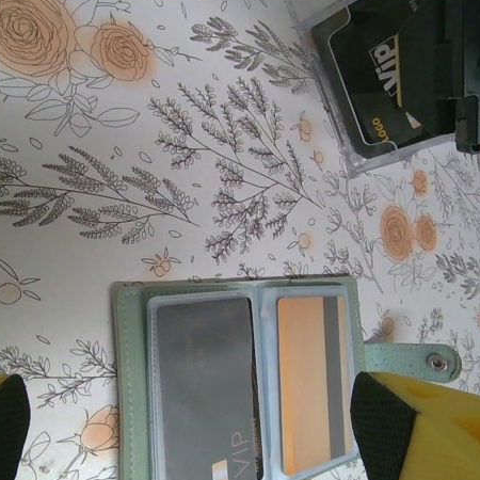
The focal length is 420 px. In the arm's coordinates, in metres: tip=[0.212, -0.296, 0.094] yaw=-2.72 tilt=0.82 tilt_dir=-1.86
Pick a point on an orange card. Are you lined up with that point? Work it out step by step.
Orange card: pixel (310, 380)
Going straight down, the gripper lands at: (68, 356)
Offset right in the picture ≈ 0.125 m
Offset up in the picture ≈ -0.023 m
Picture right, in the arm's axes = (cos(yaw), sin(yaw)) = (cos(-2.72), sin(-2.72)) = (-0.912, -0.409)
Picture up, in the arm's axes = (-sin(yaw), cos(yaw)) = (0.409, -0.912)
Move = offset right × picture right + offset up × picture up = 0.125 × (-0.912, -0.409) + (-0.023) × (0.409, -0.912) = (-0.123, -0.030) m
New position = tip + move = (0.212, -0.296) + (-0.123, -0.030) = (0.089, -0.326) m
Length of the move = √((-0.123)² + (-0.030)²) = 0.127 m
Lined up (within 0.02 m)? 0.127 ≥ 0.02, so no
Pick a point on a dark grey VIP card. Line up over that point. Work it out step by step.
Dark grey VIP card: pixel (204, 389)
Going straight down, the gripper lands at: (68, 356)
Offset right in the picture ≈ 0.055 m
Offset up in the picture ≈ -0.018 m
Picture right, in the arm's axes = (cos(yaw), sin(yaw)) = (cos(-2.72), sin(-2.72)) = (-0.912, -0.409)
Picture up, in the arm's axes = (-sin(yaw), cos(yaw)) = (0.409, -0.912)
Move = offset right × picture right + offset up × picture up = 0.055 × (-0.912, -0.409) + (-0.018) × (0.409, -0.912) = (-0.058, -0.006) m
New position = tip + move = (0.212, -0.296) + (-0.058, -0.006) = (0.154, -0.302) m
Length of the move = √((-0.058)² + (-0.006)²) = 0.058 m
Lined up to begin with (within 0.02 m)? 0.058 ≥ 0.02, so no
